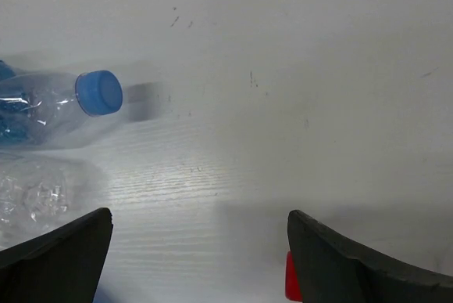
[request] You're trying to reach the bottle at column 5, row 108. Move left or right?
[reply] left
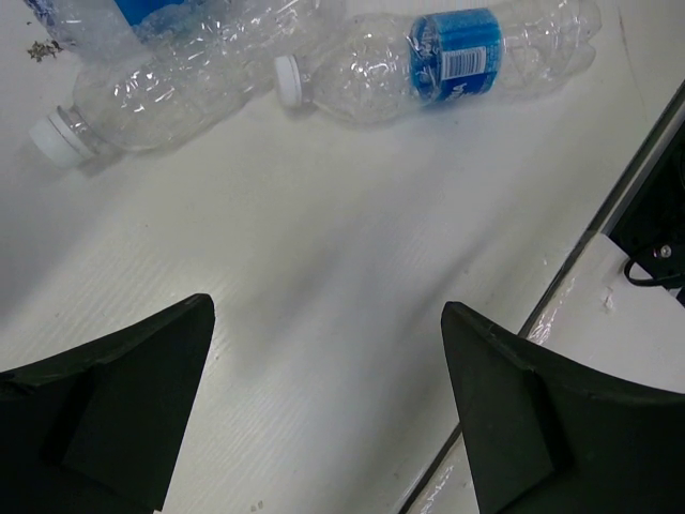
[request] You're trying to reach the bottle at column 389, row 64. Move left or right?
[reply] right
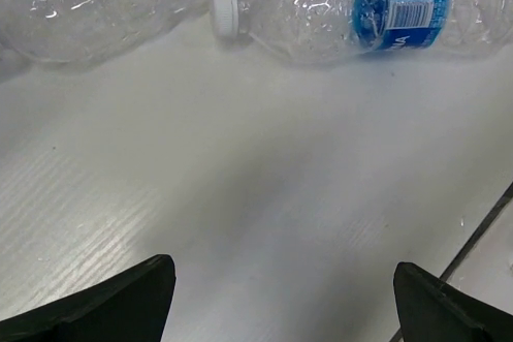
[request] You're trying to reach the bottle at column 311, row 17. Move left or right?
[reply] right
